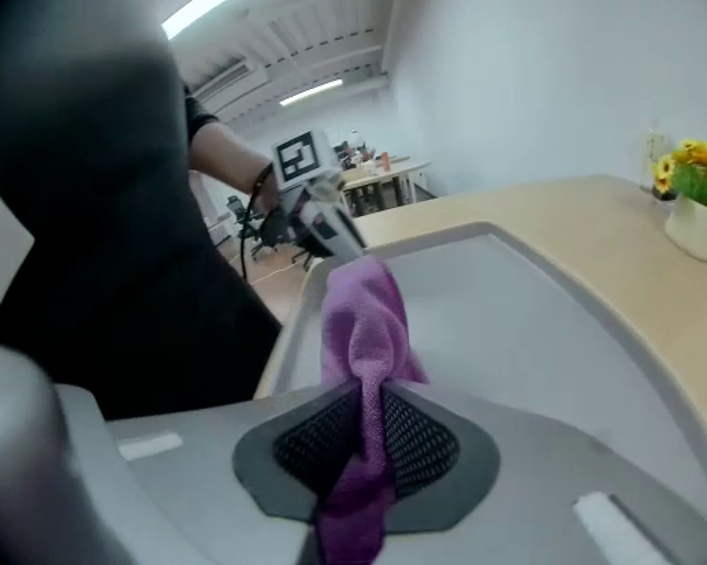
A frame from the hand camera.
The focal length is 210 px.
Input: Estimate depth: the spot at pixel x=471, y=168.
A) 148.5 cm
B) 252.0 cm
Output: A) 148.5 cm
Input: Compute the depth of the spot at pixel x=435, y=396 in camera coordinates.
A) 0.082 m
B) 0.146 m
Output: A) 0.082 m
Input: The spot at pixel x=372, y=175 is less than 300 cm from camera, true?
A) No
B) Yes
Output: B) Yes
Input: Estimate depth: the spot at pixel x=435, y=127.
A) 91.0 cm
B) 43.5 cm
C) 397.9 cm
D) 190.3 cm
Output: D) 190.3 cm
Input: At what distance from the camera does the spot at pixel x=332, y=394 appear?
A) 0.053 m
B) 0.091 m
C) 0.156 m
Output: B) 0.091 m
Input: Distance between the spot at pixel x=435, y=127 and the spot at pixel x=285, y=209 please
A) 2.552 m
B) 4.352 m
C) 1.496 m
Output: A) 2.552 m
